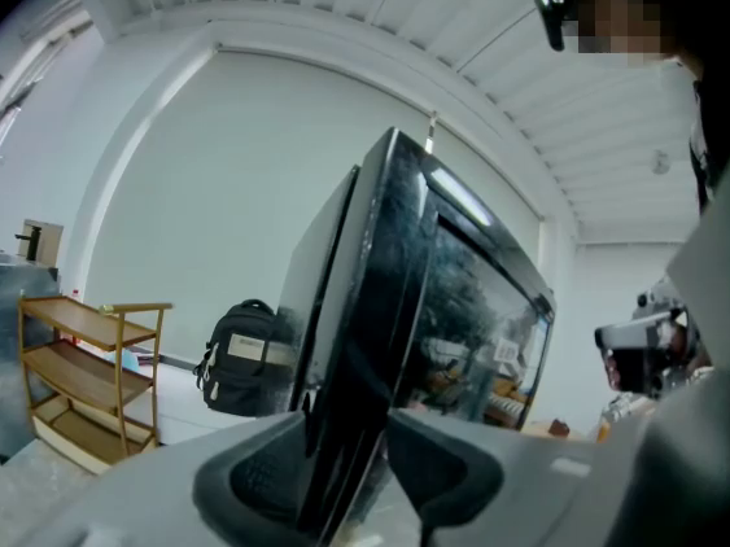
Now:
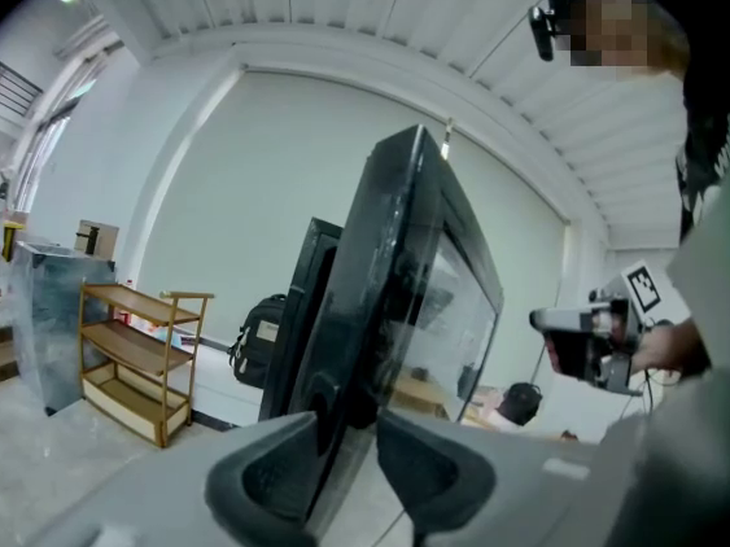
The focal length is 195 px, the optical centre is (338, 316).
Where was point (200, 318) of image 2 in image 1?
[156, 334]
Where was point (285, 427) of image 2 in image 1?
on the gripper
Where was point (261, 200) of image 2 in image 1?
[228, 189]
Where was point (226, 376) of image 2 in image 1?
[195, 403]
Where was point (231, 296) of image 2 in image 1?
[196, 305]
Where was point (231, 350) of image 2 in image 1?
[198, 370]
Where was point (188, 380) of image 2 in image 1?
[150, 411]
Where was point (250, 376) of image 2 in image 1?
[224, 403]
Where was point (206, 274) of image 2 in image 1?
[163, 278]
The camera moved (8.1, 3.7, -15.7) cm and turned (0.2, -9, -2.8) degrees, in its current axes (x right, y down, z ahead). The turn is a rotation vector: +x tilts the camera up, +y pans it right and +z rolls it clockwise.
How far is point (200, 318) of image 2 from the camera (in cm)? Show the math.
Match in image 1: (156, 334)
Lens distortion: too large to triangulate
Depth ≈ 93.5 cm
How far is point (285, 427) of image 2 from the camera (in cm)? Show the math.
Match in image 1: it moves with the camera, so can't triangulate
Depth ≈ 6.8 cm
